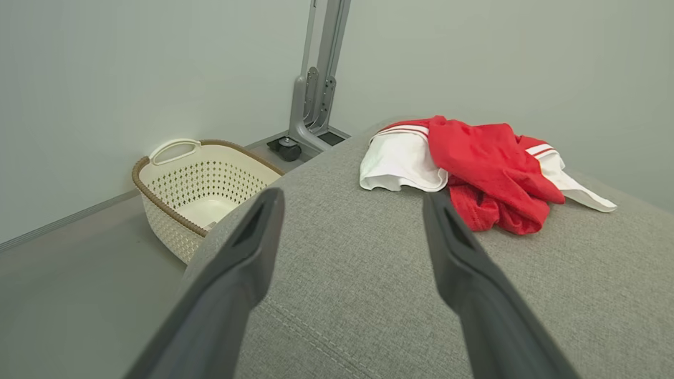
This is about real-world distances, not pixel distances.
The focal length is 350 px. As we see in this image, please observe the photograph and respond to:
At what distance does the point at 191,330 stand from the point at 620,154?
36.48 inches

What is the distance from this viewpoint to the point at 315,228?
31.4 centimetres

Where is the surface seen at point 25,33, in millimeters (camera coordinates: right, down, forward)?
(-406, -203, 436)

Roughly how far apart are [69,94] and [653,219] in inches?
32.72

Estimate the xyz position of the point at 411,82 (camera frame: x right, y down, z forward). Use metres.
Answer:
(0.198, -0.284, 0.910)

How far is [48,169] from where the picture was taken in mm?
542

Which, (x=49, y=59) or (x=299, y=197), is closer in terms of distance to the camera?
(x=299, y=197)

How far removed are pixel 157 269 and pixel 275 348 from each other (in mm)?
447

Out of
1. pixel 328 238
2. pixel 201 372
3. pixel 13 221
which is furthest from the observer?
pixel 13 221

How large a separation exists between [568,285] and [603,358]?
0.06 meters

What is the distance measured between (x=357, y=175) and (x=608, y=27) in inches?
25.78

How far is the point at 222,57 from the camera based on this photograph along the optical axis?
707 mm

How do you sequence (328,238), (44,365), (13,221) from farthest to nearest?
(13,221) > (44,365) > (328,238)

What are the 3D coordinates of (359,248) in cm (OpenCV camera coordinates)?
(2.0, 5.0, 29.9)

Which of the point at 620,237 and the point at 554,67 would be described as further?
the point at 554,67

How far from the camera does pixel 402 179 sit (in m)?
0.36

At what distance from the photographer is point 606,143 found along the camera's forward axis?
2.399ft

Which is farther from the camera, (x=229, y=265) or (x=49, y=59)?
(x=49, y=59)

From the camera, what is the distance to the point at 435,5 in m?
0.81

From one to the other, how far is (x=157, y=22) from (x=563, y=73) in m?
0.80

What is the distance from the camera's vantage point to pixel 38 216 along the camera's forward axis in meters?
0.56

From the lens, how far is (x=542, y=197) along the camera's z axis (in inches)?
14.03

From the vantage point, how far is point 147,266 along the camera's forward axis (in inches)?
24.26
